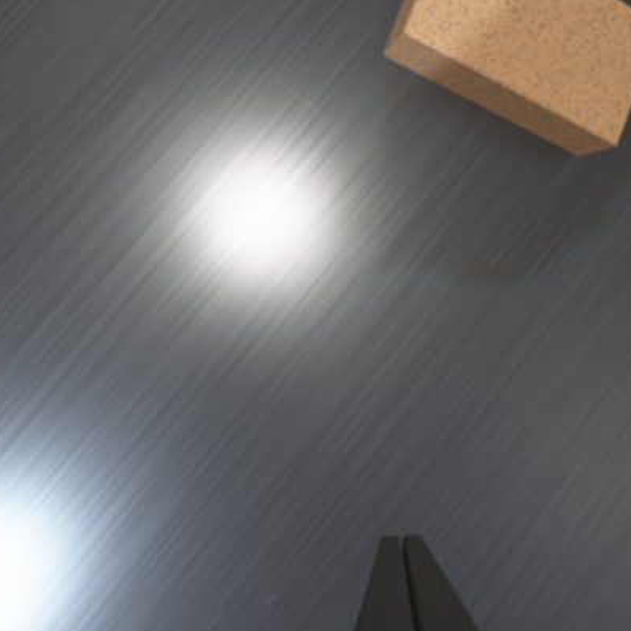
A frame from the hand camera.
pixel (122, 49) camera depth: 7.5 inches
measured distance the box at (520, 34) to pixel (348, 217): 3.3 inches
closer to camera (pixel (435, 509) vs the box at (520, 34)): The box at (520, 34)
sensor-to-pixel (348, 217) distance: 8.3 inches
farther from viewpoint pixel (92, 15) vs pixel (558, 249): Pixel (558, 249)
pixel (392, 395) distance from viewpoint: 8.6 inches
pixel (122, 447) observed depth: 8.0 inches
